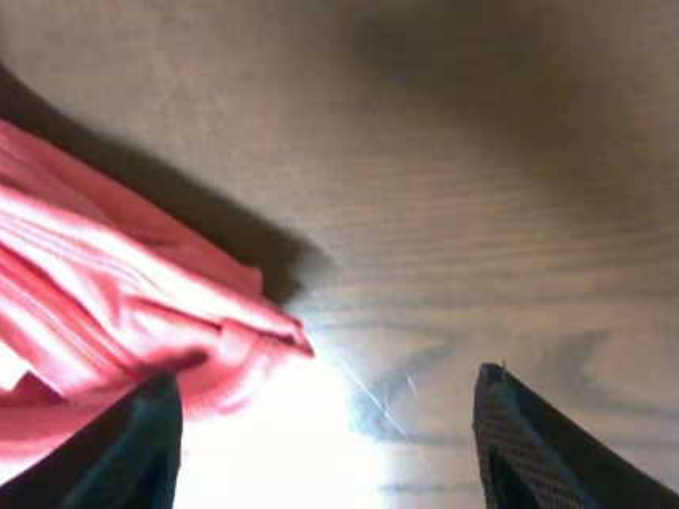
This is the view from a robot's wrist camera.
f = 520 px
[INFO] approach-axis distance from the fingertips to the red cloth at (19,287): 85 millimeters
[INFO] the red cloth left-right offset from the jaws: left by 110 millimeters
